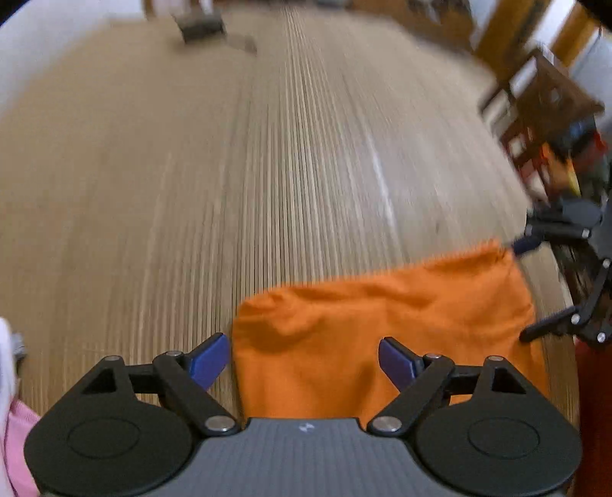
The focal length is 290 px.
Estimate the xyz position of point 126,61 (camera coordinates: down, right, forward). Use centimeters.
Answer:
(-31.2, -27.2, 28.0)

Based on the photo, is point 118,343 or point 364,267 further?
point 364,267

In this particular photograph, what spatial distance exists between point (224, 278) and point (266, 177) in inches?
3.68

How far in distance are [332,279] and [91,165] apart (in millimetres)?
251

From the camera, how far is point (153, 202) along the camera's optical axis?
20.0 centimetres

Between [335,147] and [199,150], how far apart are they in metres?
0.127

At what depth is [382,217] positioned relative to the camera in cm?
23.1

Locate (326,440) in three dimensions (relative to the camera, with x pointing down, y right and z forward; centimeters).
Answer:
(3.6, 0.4, 5.1)

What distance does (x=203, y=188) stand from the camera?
212mm

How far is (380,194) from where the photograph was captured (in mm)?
241

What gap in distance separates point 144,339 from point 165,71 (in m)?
0.332

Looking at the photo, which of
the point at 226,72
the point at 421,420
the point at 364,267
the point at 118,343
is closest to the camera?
the point at 421,420

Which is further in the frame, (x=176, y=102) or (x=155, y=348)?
(x=176, y=102)

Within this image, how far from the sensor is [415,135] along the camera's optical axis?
292 millimetres

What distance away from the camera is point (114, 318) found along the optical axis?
163mm

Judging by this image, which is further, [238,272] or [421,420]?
[238,272]

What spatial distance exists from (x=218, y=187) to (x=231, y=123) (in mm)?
82

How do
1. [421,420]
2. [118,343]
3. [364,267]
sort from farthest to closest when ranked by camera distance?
[364,267]
[118,343]
[421,420]

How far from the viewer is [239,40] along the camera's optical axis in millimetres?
325

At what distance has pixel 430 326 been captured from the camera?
0.200m

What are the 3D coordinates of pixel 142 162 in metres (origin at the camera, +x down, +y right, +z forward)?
(-0.094, -0.146, 0.213)

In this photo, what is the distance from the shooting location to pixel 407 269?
0.717 ft

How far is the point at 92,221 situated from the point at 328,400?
22.8 centimetres
